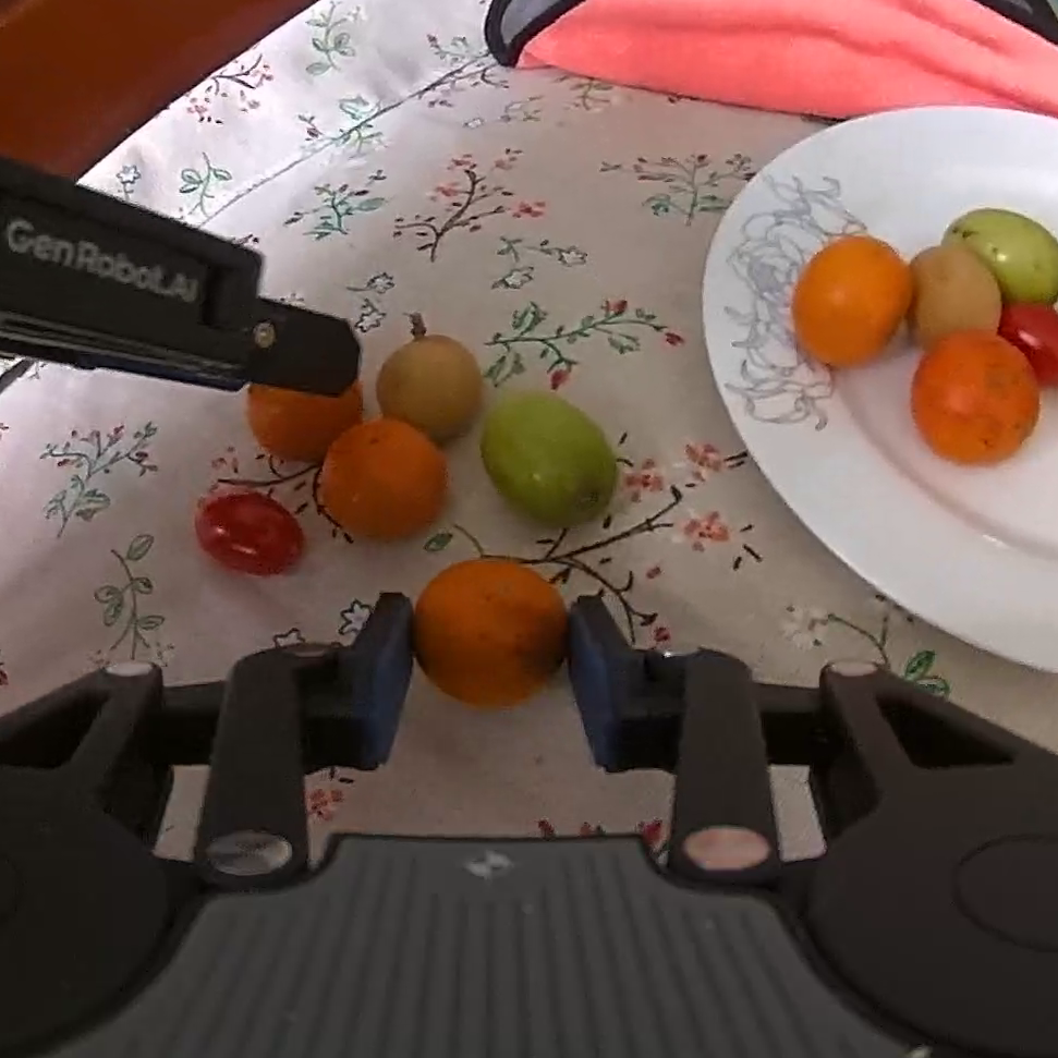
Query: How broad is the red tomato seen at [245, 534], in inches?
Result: 0.8 inches.
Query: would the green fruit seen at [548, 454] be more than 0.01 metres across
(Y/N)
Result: Y.
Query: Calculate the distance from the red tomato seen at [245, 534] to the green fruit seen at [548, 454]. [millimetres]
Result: 79 millimetres.
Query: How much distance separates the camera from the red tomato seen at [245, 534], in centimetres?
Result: 19.7 centimetres.
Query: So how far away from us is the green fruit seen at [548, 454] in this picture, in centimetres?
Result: 17.8 centimetres.
